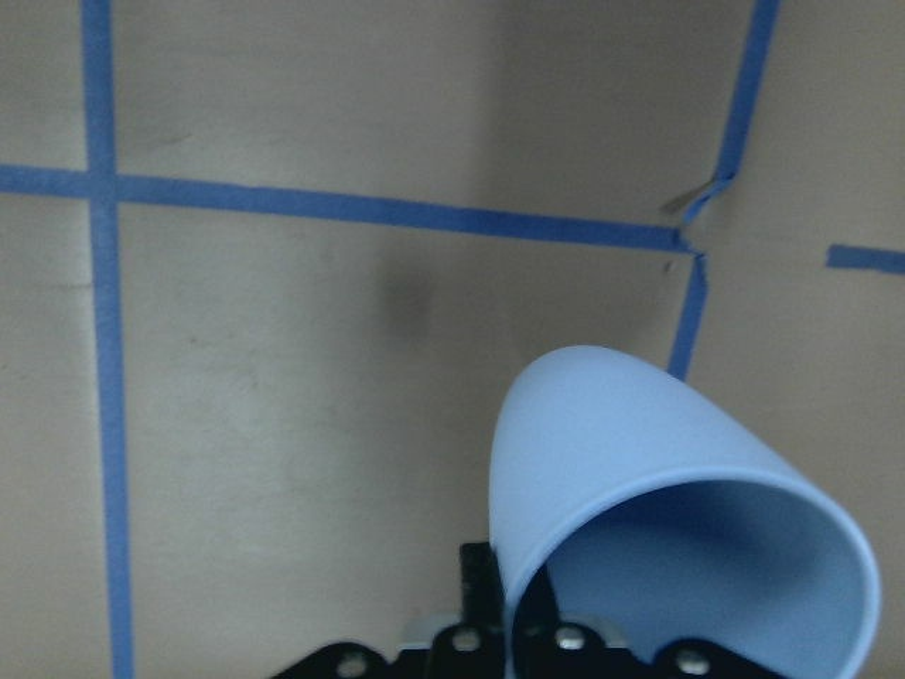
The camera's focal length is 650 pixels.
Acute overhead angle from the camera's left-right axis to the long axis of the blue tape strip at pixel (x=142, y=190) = 6°
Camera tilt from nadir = 21°
